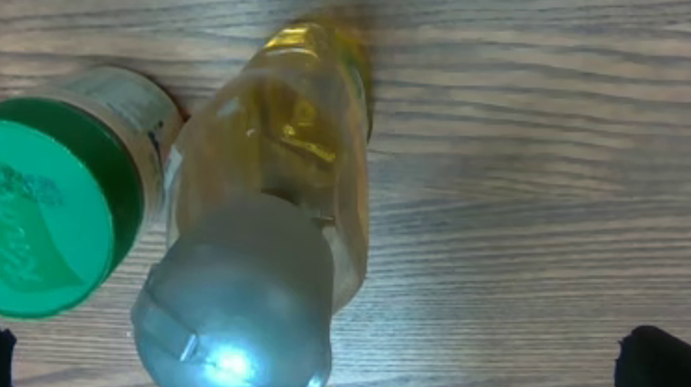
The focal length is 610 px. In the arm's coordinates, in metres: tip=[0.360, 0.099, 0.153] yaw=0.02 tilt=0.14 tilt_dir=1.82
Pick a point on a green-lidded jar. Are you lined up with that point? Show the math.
Green-lidded jar: pixel (21, 211)
Spot straight below the gripper: (328, 354)
Offset right in the picture ≈ -0.093 m
Offset up in the picture ≈ -0.013 m (measured parallel to the ground, though from here the point appears above the landing spot)
Picture right, in the arm's axes = (cos(yaw), sin(yaw)) = (cos(0.02), sin(0.02)) = (1.000, 0.020)
Picture up, in the arm's axes = (-sin(yaw), cos(yaw)) = (-0.020, 1.000)
Move = offset right × picture right + offset up × picture up = -0.093 × (1.000, 0.020) + (-0.013) × (-0.020, 1.000) = (-0.093, -0.015) m
Target = tip + move = (0.360, 0.099) + (-0.093, -0.015) = (0.267, 0.084) m
Length of the move = √((-0.093)² + (-0.015)²) = 0.094 m
Lined up (within 0.02 m)? 0.094 ≥ 0.02, so no
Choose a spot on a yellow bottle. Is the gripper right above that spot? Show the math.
Yellow bottle: pixel (272, 211)
Spot straight below the gripper: (328, 354)
Offset right in the picture ≈ -0.011 m
Offset up in the picture ≈ 0.017 m
Picture right, in the arm's axes = (cos(yaw), sin(yaw)) = (cos(0.02), sin(0.02)) = (1.000, 0.020)
Picture up, in the arm's axes = (-sin(yaw), cos(yaw)) = (-0.020, 1.000)
Move = offset right × picture right + offset up × picture up = -0.011 × (1.000, 0.020) + 0.017 × (-0.020, 1.000) = (-0.011, 0.017) m
Target = tip + move = (0.360, 0.099) + (-0.011, 0.017) = (0.349, 0.116) m
Length of the move = √((-0.011)² + 0.017²) = 0.02025 m
Lined up (within 0.02 m)? 0.02025 ≥ 0.02, so no
